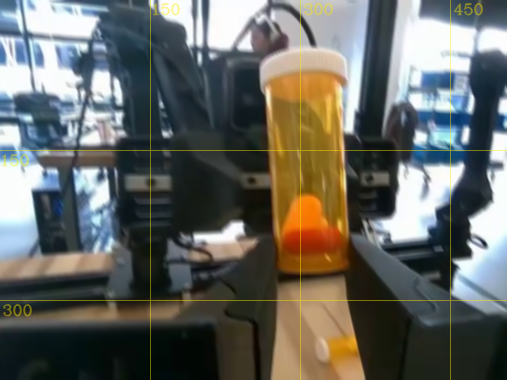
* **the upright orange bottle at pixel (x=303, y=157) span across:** 0.022 m
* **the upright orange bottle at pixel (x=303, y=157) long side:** 0.063 m
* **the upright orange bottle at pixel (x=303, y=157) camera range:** 0.097 m
